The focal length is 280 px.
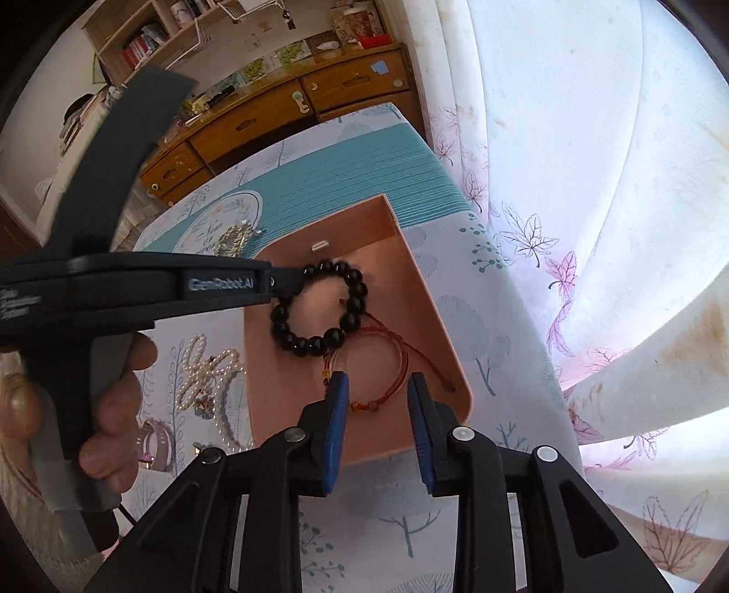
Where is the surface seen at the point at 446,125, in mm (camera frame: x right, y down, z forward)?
(173, -463, 557)

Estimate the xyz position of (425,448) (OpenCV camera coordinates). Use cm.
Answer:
(1.5, 4.1, 7.7)

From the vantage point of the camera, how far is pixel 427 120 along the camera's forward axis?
631 millimetres

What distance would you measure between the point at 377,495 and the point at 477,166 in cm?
55.4

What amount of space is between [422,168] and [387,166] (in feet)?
0.15

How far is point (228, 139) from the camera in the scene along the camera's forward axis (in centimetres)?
79.0

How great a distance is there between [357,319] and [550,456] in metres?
0.16

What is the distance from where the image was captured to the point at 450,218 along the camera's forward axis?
24.3 centimetres

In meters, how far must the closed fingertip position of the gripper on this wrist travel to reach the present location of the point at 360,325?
0.09

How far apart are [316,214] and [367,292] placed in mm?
135

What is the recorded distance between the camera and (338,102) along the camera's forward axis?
74.0 centimetres

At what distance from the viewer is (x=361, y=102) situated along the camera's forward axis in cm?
74.6

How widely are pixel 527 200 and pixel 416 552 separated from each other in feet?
1.26

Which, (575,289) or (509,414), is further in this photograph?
(575,289)

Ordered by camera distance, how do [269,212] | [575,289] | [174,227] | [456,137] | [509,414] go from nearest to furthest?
[509,414], [575,289], [269,212], [174,227], [456,137]

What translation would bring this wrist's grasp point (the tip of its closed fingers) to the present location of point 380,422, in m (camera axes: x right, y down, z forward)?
(0.001, 0.037, 0.048)

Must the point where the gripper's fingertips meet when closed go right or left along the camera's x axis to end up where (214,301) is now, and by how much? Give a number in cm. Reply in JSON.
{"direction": "left", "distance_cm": 5.7}

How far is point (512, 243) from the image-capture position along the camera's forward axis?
39.1 centimetres

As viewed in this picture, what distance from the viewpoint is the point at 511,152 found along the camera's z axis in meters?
0.27

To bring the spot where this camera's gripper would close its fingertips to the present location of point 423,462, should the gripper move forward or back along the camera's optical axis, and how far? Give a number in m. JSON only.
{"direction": "back", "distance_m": 0.054}

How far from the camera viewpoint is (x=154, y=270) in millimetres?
64

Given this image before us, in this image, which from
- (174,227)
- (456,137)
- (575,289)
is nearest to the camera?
(575,289)

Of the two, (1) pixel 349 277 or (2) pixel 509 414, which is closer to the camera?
(2) pixel 509 414

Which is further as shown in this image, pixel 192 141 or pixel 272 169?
pixel 192 141

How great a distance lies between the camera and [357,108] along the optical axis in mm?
770

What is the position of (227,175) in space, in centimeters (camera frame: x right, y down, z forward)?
(-30.3, -28.0, 45.6)

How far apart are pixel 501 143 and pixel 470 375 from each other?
285mm
